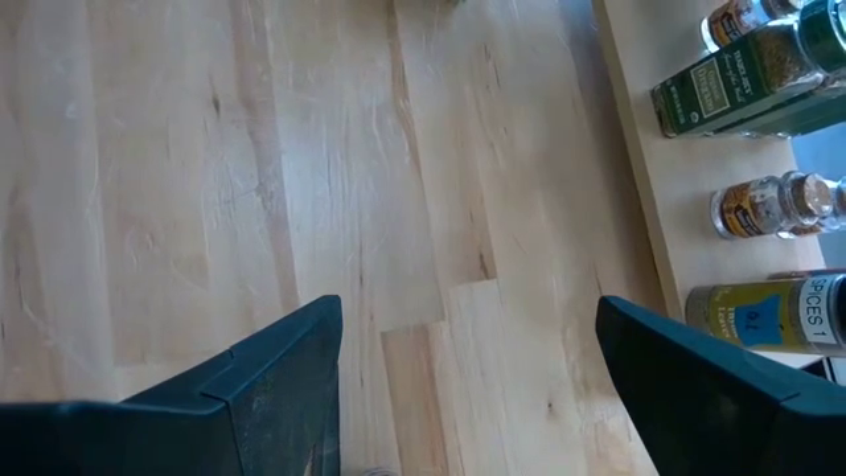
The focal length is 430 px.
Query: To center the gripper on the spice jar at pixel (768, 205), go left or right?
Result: Right, no doubt.
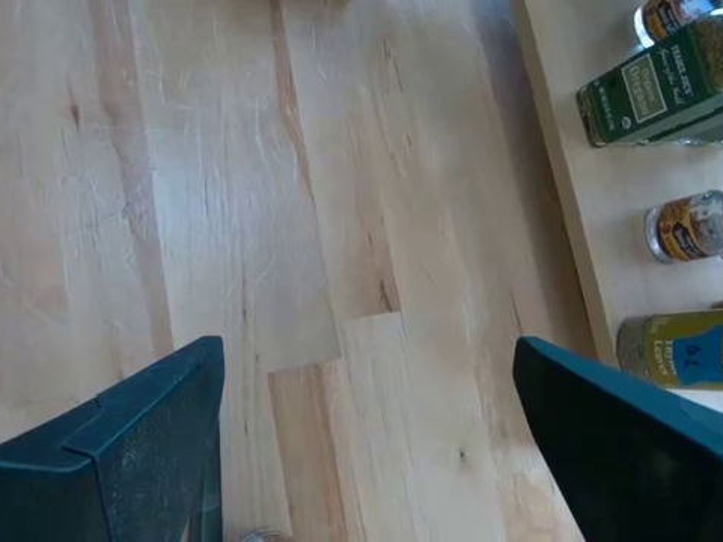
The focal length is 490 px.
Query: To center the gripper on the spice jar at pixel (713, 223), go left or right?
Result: Right, no doubt.
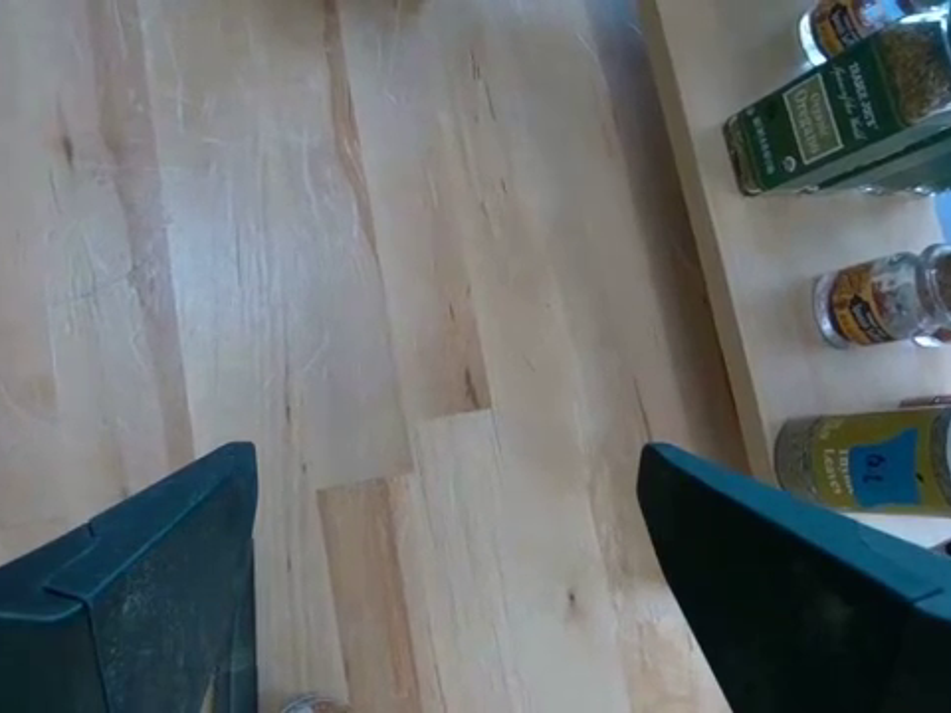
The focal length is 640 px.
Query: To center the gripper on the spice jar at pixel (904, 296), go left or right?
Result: Right, no doubt.
